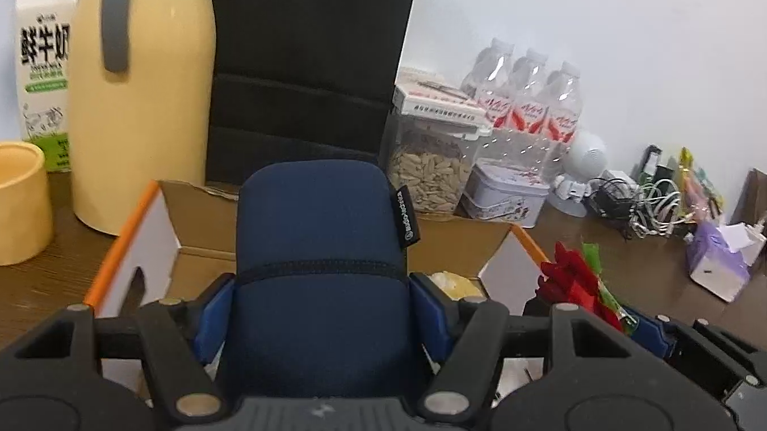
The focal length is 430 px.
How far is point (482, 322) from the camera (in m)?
0.089
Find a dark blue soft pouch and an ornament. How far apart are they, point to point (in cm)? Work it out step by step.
Dark blue soft pouch: pixel (321, 252), depth ≈ 13.9 cm
Ornament: pixel (576, 280), depth ≈ 15.4 cm
Difference in the image plane ≈ 11.1 cm
Depth difference = 15.4 − 13.9 = 1.5 cm
Total distance = √(difference in the image plane² + depth difference²) = √(11.1² + 1.5²) = 11.2 cm
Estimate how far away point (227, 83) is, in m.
0.456
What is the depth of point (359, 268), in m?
0.135
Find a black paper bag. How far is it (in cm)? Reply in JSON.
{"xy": [309, 42], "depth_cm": 44.2}
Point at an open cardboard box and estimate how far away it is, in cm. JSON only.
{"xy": [130, 246], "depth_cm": 25.7}
